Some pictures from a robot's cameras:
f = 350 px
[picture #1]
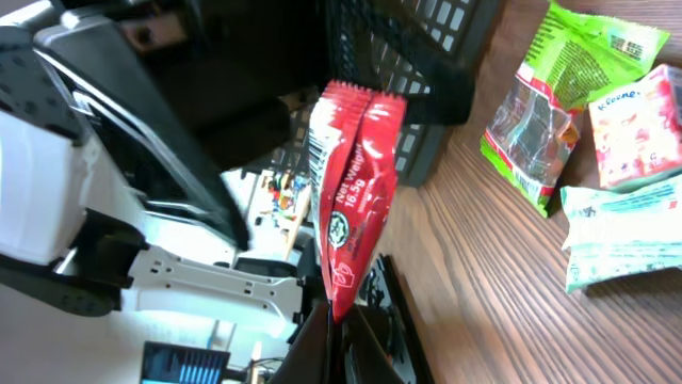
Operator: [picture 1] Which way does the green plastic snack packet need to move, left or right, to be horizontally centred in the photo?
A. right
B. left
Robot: B
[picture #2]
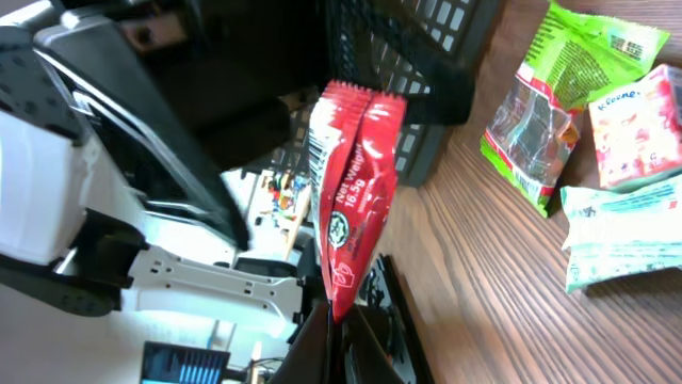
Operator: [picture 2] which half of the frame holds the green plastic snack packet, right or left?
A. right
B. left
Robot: A
